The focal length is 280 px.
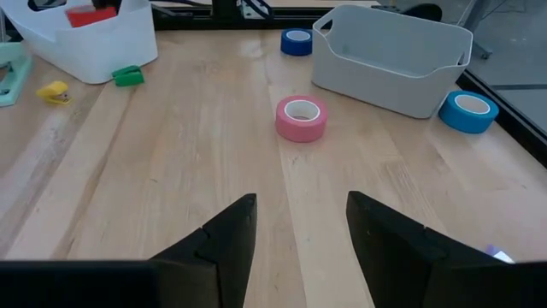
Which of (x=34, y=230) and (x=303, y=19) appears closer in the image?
(x=34, y=230)

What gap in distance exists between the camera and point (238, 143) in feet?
1.06

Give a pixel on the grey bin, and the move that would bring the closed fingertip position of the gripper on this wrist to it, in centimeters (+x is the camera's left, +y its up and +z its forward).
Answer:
[397,55], offset (-18.9, 18.2, 33.7)

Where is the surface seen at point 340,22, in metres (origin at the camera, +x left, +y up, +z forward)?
(-0.108, 0.220, 0.453)

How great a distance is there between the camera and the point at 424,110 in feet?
1.17

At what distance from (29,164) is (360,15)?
487mm

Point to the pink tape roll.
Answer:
(301, 118)

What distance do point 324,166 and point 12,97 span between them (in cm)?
41.0

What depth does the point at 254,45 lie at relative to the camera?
505 millimetres

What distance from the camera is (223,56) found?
0.47 meters

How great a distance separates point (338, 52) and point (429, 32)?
0.466 feet

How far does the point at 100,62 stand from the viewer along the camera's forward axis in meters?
0.38

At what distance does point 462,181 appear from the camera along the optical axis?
0.29m

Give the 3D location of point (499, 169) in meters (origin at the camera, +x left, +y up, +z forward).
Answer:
(-0.254, -0.016, 0.309)

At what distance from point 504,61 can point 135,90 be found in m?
3.05

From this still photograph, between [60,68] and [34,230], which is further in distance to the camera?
[60,68]

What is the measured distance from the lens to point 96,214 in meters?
0.25

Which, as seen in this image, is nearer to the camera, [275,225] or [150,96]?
[275,225]

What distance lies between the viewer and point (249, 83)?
414 millimetres
